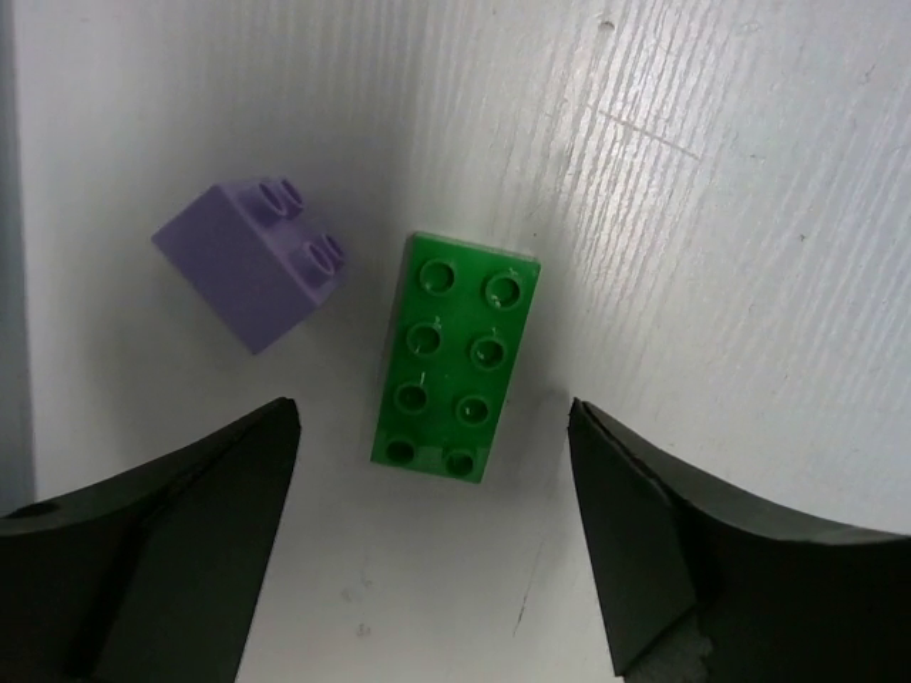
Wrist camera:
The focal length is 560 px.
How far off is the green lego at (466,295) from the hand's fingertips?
33 millimeters
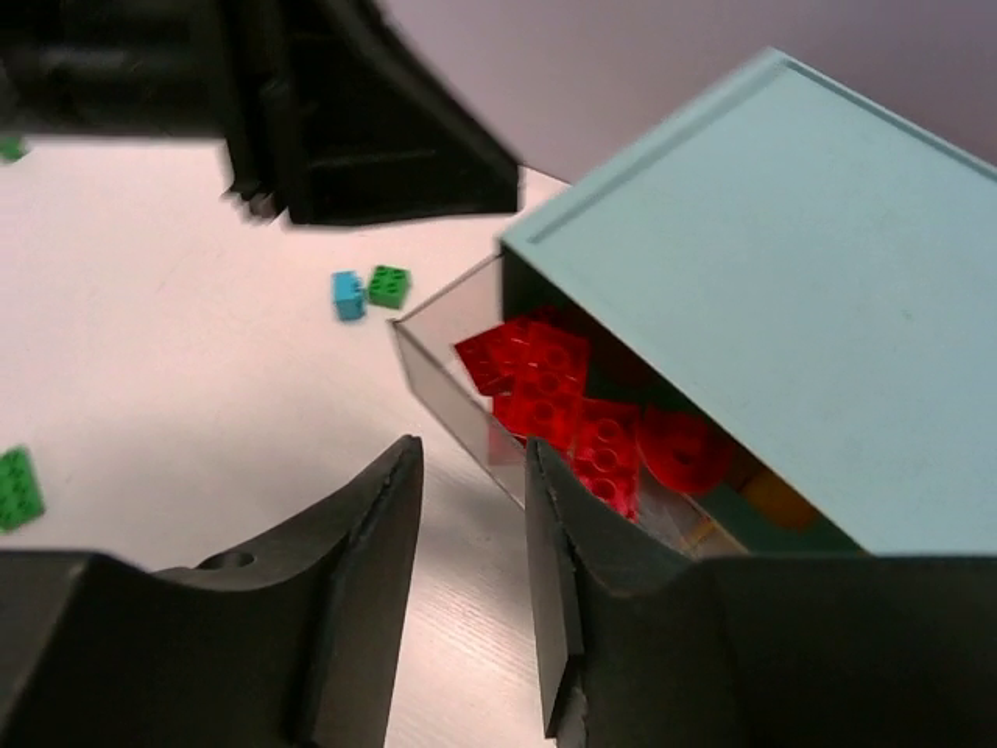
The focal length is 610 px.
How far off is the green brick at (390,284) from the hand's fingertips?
433 millimeters
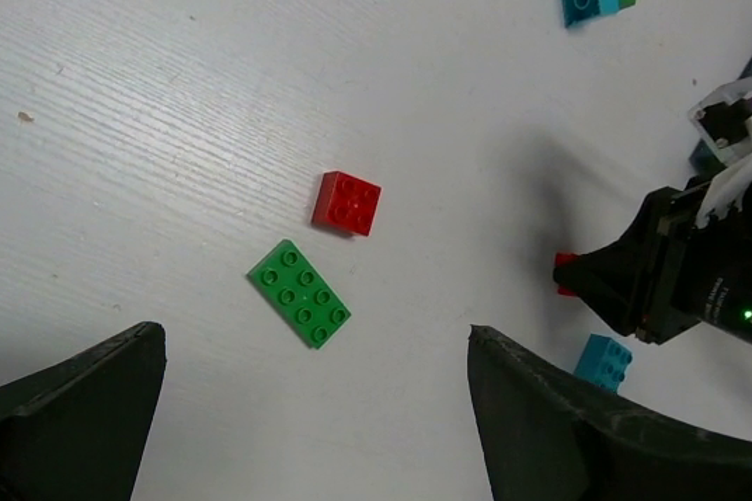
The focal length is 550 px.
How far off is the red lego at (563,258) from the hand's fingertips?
332 millimeters
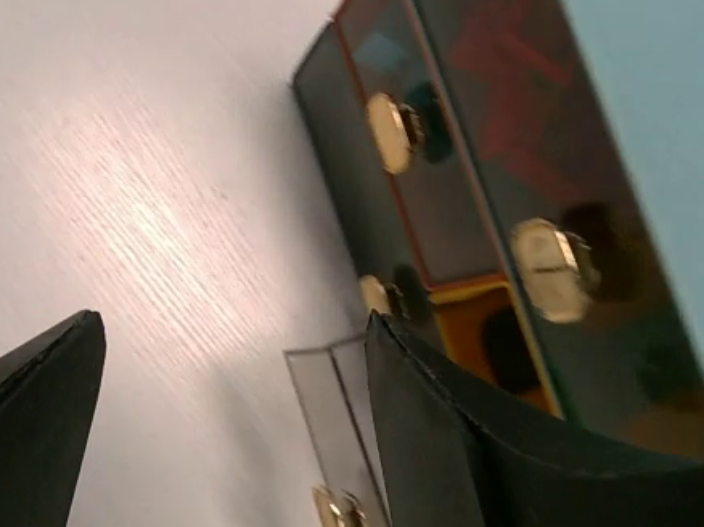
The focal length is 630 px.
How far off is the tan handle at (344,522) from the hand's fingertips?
152 millimeters
